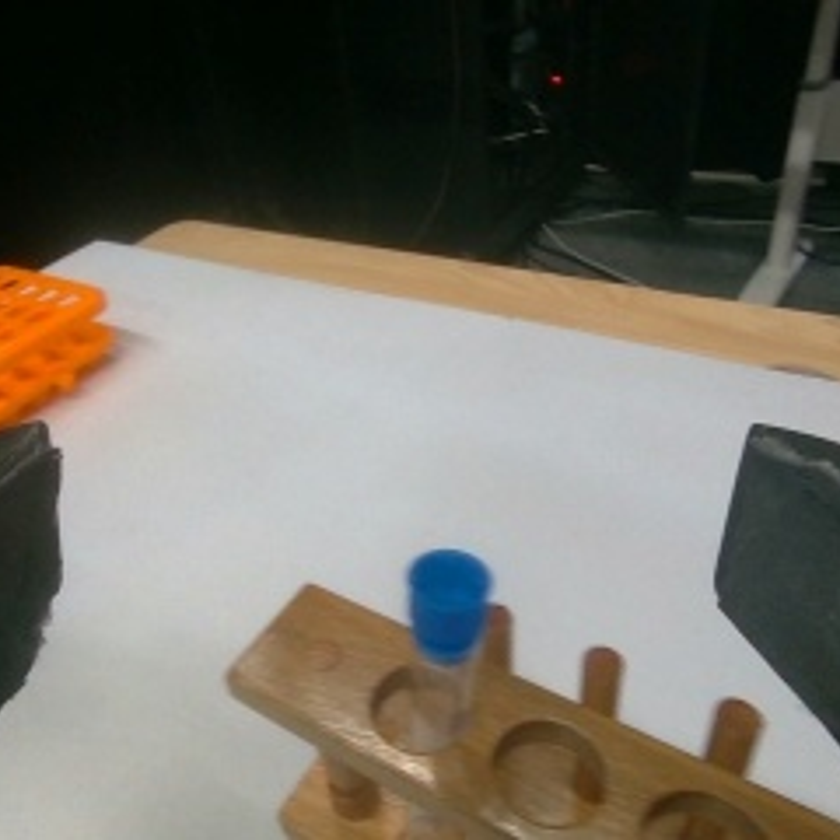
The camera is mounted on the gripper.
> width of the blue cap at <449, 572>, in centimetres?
Approx. 1.4 cm.
